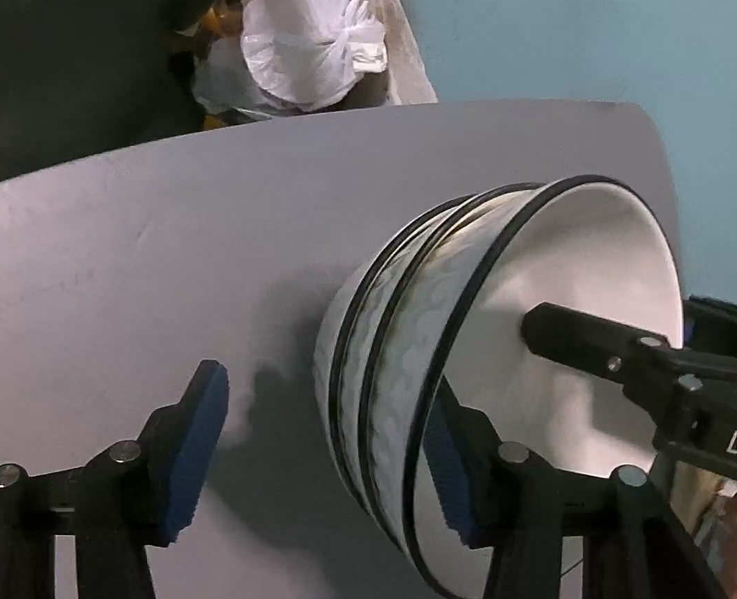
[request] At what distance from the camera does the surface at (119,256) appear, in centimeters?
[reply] 12.9cm, roughly.
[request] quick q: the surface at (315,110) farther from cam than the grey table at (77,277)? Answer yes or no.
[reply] yes
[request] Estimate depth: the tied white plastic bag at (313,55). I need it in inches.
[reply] Somewhere near 19.3in.
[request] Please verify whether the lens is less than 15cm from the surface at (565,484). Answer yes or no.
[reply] yes
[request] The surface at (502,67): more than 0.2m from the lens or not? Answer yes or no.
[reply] yes
